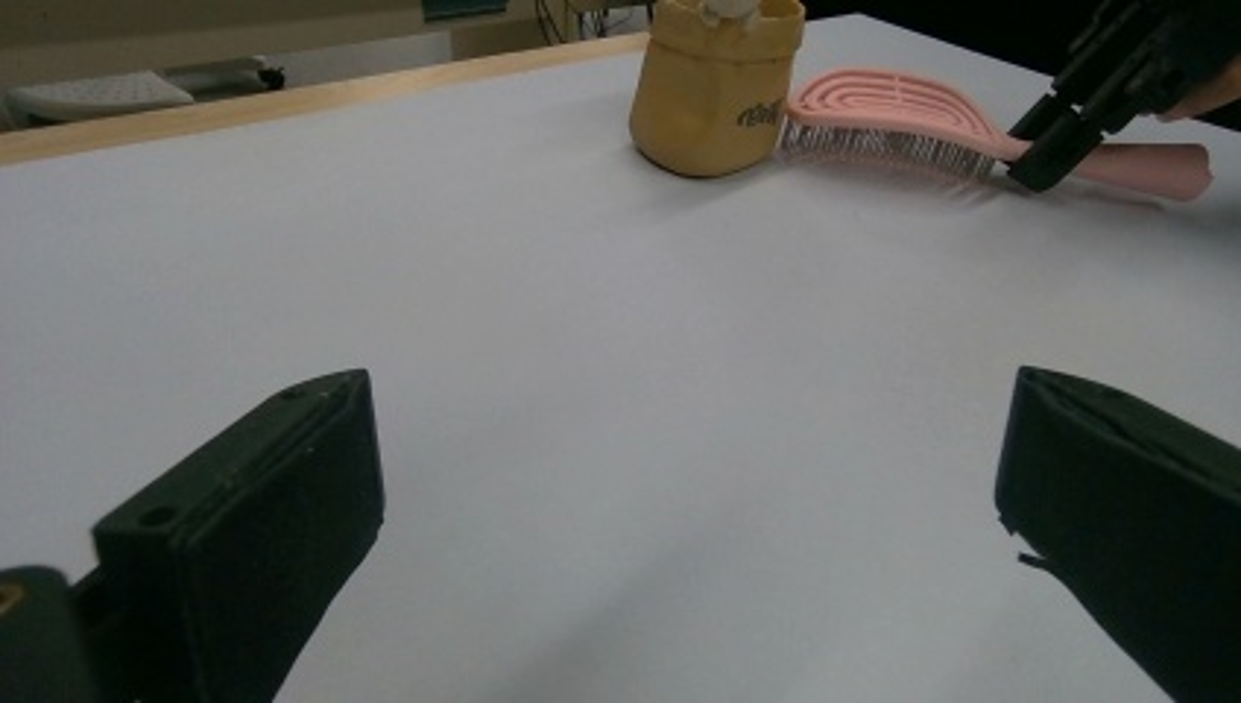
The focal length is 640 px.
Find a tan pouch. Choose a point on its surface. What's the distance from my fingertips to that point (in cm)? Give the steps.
Where the fingertips would meet: at (679, 388), depth ≈ 11.2 cm
Tan pouch: at (718, 65), depth ≈ 29.4 cm
Ahead = object depth - fingertip depth = 29.4 - 11.2 = 18.2 cm
Right of the fingertips ≈ 3.6 cm
Down from the fingertips ≈ -13.9 cm
Straight-line distance = √(ahead² + right² + down²) = √(18.2² + 3.6² + (-13.9)²) = 23.2 cm
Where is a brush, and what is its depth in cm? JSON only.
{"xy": [873, 115], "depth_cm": 33.3}
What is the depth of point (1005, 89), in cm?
49.7
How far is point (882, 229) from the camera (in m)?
0.309
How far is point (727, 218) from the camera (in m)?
0.305
